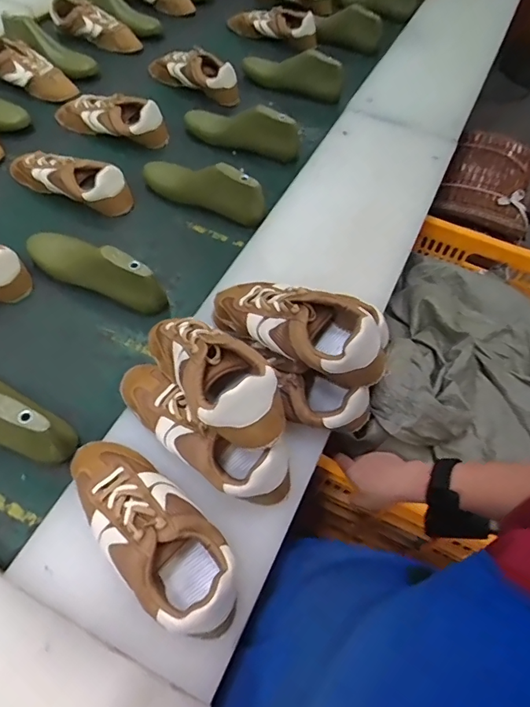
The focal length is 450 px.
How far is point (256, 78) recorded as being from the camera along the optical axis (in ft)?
3.55

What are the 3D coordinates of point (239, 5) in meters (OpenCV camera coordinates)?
(-0.076, -1.021, 1.329)

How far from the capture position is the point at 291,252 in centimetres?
120.7

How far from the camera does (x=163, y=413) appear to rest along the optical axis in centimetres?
53.0

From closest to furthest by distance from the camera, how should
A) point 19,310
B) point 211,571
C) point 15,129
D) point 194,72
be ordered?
point 211,571, point 19,310, point 15,129, point 194,72

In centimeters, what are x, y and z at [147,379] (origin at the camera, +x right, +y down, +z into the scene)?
(-14.5, 3.2, 55.9)

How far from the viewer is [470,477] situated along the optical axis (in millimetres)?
493

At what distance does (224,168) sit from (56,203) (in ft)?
1.04

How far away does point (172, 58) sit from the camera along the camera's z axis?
3.411 feet

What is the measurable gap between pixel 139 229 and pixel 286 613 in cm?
66.1

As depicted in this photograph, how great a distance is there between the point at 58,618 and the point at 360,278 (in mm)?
952

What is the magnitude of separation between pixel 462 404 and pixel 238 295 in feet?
1.23

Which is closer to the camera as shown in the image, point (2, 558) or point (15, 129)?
point (2, 558)

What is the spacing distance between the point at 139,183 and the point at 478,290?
0.68m

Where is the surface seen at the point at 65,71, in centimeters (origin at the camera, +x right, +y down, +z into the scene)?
(-45.9, -64.7, 103.9)

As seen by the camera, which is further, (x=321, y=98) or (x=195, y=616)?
(x=321, y=98)

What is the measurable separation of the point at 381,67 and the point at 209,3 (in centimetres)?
61.7

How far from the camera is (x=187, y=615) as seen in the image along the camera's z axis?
0.40 m

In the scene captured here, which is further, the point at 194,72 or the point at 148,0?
the point at 148,0

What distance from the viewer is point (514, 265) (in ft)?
3.14

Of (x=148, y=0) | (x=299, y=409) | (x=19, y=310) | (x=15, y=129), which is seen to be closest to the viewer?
(x=299, y=409)

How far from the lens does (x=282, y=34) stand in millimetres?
1187

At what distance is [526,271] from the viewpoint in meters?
0.96
